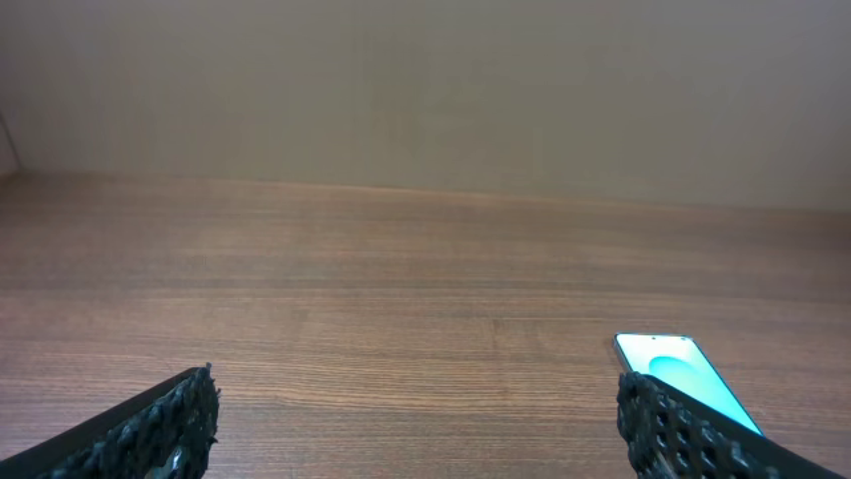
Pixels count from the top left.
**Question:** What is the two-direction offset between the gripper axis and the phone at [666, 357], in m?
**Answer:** It's 0.196 meters to the right and 0.166 meters down in the gripper's frame.

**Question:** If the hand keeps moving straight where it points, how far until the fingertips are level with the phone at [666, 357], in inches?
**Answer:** Approx. 7.9 inches.

